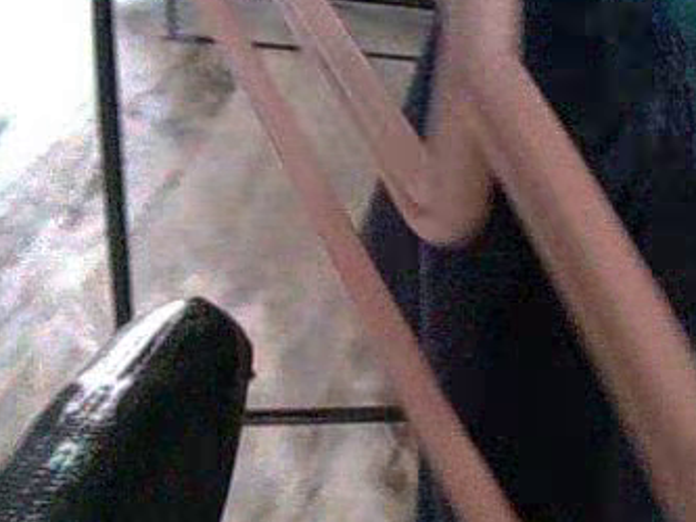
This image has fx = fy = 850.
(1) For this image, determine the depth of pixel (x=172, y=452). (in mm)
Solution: 78 millimeters.
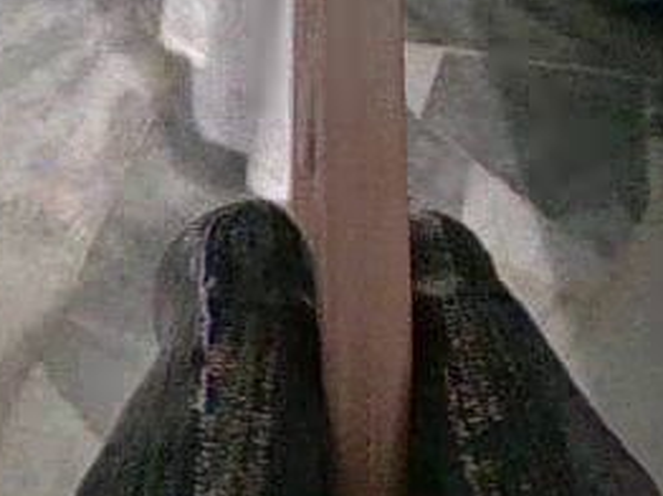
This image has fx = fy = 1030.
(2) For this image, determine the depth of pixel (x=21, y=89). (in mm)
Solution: 926 millimeters.
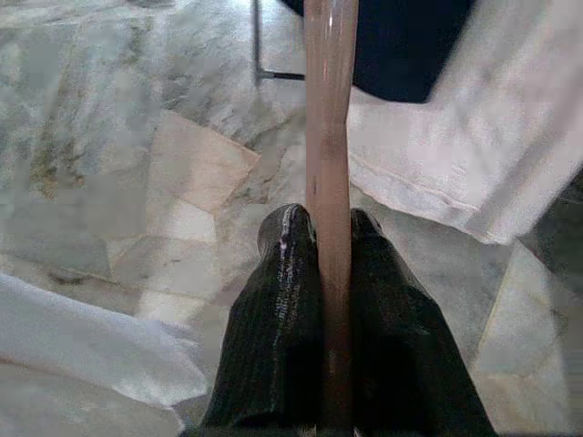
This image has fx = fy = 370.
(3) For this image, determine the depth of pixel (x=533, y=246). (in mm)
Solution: 790 millimeters.
